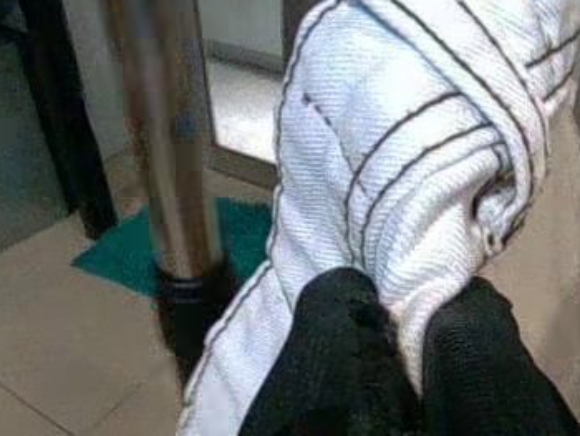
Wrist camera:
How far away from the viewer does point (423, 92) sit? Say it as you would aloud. Nine centimetres
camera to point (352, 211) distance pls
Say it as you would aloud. Ten centimetres
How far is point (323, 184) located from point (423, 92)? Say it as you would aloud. Two centimetres
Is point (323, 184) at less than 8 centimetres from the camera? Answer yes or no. No
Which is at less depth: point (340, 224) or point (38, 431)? Point (340, 224)
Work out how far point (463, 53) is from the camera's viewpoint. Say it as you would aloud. Nine centimetres
